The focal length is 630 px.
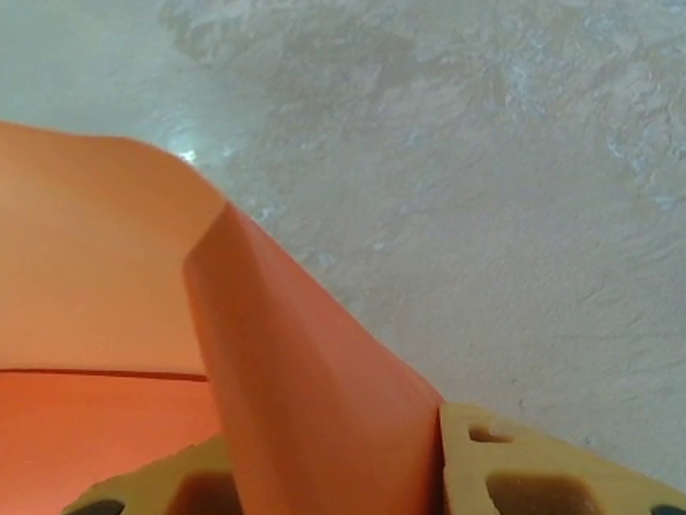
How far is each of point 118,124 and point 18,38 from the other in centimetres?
13.7

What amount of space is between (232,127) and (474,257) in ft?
0.489

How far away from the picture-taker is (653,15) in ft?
0.816

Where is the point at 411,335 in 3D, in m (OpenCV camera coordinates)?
(0.027, 0.031, 0.251)

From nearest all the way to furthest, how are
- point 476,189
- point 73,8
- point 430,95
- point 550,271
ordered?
point 550,271 → point 476,189 → point 430,95 → point 73,8

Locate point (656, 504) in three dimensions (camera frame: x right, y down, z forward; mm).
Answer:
(32, 25, 63)

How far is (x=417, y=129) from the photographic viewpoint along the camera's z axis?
0.279 metres

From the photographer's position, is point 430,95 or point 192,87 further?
point 192,87

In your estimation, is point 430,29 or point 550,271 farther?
point 430,29

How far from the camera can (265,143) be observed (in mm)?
312

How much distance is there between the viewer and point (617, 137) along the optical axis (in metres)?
0.240

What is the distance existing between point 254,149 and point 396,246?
0.096 m

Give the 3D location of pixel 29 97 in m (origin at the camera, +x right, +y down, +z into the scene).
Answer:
(-0.198, -0.102, 0.400)

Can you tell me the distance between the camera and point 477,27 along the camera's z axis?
0.926 feet

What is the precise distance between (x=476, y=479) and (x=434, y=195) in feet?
0.663

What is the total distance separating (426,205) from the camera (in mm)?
265

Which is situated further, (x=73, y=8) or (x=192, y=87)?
(x=73, y=8)

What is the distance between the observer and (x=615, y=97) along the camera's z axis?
0.245 m

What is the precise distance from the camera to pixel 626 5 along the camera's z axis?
25.5cm

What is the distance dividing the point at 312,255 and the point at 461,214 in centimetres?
6.9

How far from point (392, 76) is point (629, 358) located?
0.164 m

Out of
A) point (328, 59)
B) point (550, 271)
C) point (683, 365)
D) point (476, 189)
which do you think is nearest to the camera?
point (683, 365)

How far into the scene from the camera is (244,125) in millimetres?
320
